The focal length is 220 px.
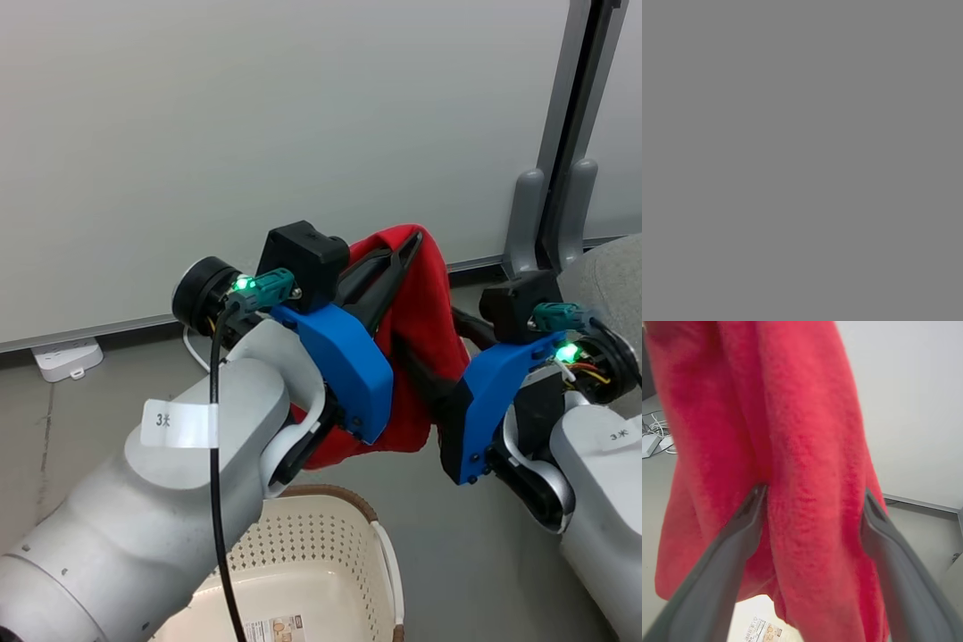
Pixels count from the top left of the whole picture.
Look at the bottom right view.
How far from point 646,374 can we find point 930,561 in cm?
218.3

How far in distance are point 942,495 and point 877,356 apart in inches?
18.11

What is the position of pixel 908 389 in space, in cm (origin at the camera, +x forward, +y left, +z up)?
(50.1, -25.3, 22.0)

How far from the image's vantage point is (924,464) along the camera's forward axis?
613 mm

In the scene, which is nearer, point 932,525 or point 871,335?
point 871,335

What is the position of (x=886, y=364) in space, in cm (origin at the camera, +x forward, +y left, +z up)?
(48.6, -19.2, 27.0)

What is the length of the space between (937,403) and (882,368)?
0.518ft

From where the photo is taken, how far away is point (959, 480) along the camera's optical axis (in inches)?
23.85

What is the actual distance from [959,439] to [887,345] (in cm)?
29.6

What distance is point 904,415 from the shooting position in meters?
0.54

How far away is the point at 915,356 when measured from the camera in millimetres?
453

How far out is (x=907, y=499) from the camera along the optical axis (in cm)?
72.0

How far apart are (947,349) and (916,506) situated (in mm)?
542

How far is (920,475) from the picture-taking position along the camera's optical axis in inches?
25.29

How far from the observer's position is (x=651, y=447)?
1.17 metres

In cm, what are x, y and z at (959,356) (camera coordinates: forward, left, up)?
(42.2, -32.6, 26.1)

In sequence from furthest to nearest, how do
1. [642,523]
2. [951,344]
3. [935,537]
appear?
[642,523], [935,537], [951,344]

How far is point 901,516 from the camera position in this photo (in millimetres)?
769

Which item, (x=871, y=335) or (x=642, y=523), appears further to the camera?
(x=642, y=523)

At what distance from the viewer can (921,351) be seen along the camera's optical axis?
0.44 m

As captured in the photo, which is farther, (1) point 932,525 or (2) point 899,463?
(1) point 932,525

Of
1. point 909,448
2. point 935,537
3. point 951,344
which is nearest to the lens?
point 951,344

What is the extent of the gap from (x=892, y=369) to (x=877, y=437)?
18.5cm
